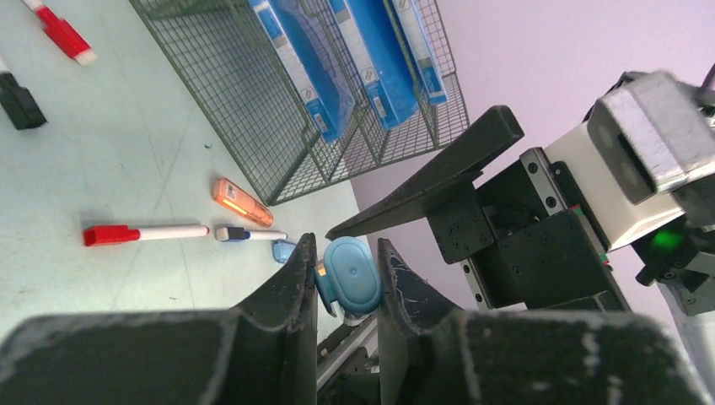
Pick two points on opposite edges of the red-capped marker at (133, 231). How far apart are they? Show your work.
Real size ≈ 10.0 cm
Edge pixels: (83, 236), (207, 226)
Size in the image = sqrt((207 - 83)^2 + (236 - 226)^2) = 124 px
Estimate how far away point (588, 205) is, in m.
0.175
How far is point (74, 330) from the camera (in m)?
0.033
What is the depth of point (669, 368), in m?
0.031
